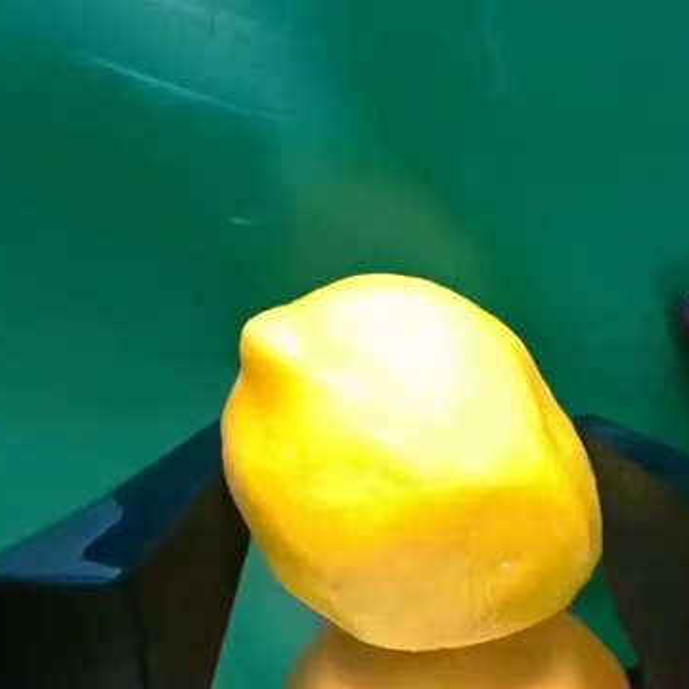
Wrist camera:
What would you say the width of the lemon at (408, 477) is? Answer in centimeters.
Width-wise, the lemon at (408, 477) comes in at 4.5 cm.
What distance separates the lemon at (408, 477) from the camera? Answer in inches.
From the lens, the lemon at (408, 477) is about 3.0 in away.
